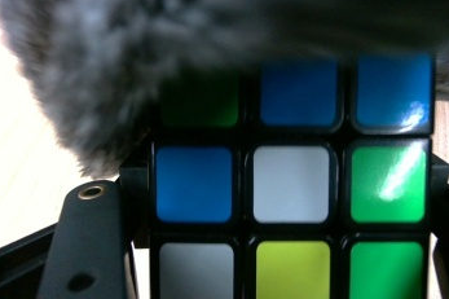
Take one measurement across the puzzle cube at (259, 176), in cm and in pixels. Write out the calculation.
Physical span ≈ 6.7 cm
Edges: (150, 176), (428, 176)
Span in the image = 428 − 150 = 278 px
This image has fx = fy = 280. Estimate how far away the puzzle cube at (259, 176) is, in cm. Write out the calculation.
Distance from the camera = focal length × physical span ÷ span in the image = 280 × 6.7 ÷ 278 = 6.7 cm
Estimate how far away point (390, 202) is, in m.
0.07
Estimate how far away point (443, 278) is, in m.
0.07
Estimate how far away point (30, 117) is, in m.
0.23
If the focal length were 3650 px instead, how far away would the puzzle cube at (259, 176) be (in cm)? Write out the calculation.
Distance from the camera = focal length × physical span ÷ span in the image = 3650 × 6.7 ÷ 278 = 88.0 cm
